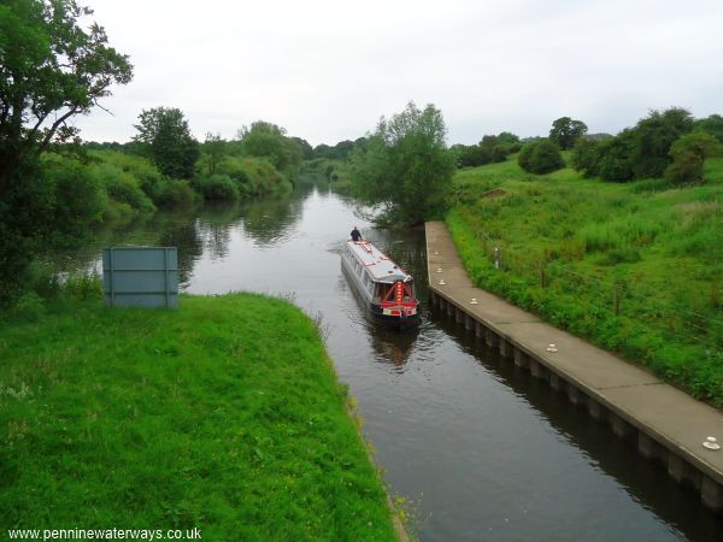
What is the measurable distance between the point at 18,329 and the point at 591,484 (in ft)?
45.9

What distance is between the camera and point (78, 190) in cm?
1703

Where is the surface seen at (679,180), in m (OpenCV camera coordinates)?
(26.34, -7.55, 46.72)

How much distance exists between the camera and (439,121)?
177 feet

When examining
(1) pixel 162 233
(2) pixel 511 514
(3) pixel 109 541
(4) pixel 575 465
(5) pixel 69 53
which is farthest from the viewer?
(1) pixel 162 233

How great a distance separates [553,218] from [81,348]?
103 ft

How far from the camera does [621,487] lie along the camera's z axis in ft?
40.7

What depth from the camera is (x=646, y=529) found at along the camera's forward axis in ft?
36.1

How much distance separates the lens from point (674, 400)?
13.6m

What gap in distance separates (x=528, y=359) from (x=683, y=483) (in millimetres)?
7057

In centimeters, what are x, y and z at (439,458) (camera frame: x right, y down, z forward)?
(183, 442, 1327)

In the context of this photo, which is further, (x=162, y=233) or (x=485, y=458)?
(x=162, y=233)

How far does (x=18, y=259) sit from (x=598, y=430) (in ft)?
53.2

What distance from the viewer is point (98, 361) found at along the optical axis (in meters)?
11.7

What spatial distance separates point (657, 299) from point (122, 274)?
17.0 metres

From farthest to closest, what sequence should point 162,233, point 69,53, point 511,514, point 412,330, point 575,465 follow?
1. point 162,233
2. point 412,330
3. point 69,53
4. point 575,465
5. point 511,514

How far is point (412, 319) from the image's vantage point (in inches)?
916

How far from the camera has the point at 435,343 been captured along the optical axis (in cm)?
2227

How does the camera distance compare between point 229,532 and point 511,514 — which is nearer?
point 229,532

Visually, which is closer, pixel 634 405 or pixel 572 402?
pixel 634 405

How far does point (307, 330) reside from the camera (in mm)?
18734

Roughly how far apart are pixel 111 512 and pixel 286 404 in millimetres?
5067

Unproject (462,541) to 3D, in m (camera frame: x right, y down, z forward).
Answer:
(1.86, 4.99, 10.39)
